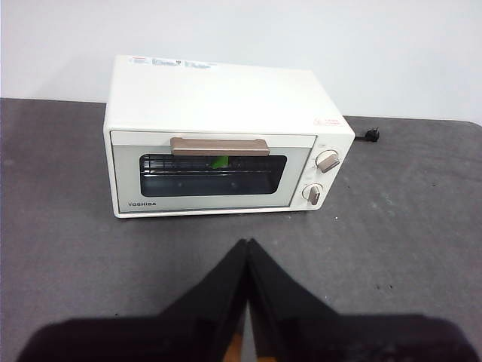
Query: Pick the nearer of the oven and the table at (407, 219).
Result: The oven is the nearer one.
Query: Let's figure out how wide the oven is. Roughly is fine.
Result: roughly 0.36m
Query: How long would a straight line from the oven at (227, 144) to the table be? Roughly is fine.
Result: Looks like 0.45m.
